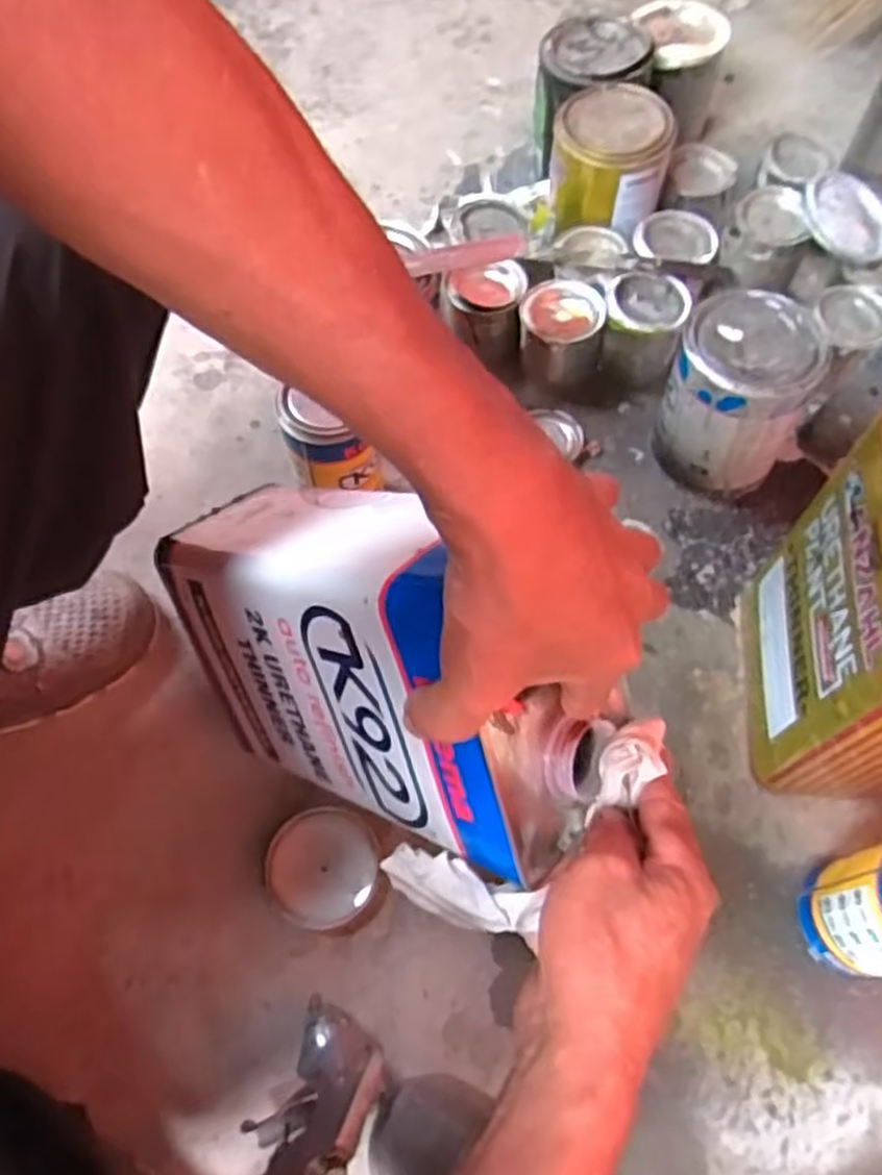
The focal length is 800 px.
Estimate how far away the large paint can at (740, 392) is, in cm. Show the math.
Edge pixels: (782, 294), (688, 488)
Real size ≈ 17.8 cm
Size in pixels = √((782 − 688)² + (488 − 294)²) = 216 px
Distance = focal length × real size ÷ size in pixels = 800 × 17.8 ÷ 216 = 65.9 cm
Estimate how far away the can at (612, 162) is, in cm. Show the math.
Edge pixels: (628, 84), (628, 240)
Real size ≈ 14.8 cm
Size in pixels = 240 − 84 = 156 px
Distance = focal length × real size ÷ size in pixels = 800 × 14.8 ÷ 156 = 75.9 cm
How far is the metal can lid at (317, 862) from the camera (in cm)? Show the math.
Edge pixels: (326, 805), (326, 933)
Real size ≈ 9.0 cm
Size in pixels = 933 − 805 = 128 px
Distance = focal length × real size ÷ size in pixels = 800 × 9.0 ÷ 128 = 56.2 cm
